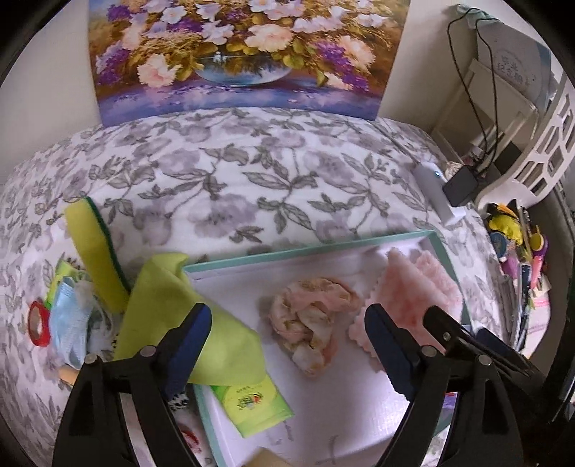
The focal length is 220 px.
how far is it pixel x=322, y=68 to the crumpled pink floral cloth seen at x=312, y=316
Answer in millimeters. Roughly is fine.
401 millimeters
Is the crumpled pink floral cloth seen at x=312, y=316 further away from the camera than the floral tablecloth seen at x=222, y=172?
nope
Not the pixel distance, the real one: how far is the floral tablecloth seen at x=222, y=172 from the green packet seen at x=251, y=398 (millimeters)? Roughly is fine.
252 millimeters
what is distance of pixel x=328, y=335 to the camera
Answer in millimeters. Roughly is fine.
160 millimeters
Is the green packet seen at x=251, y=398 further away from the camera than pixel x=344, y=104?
nope
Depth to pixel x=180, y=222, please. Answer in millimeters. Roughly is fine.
225 millimeters
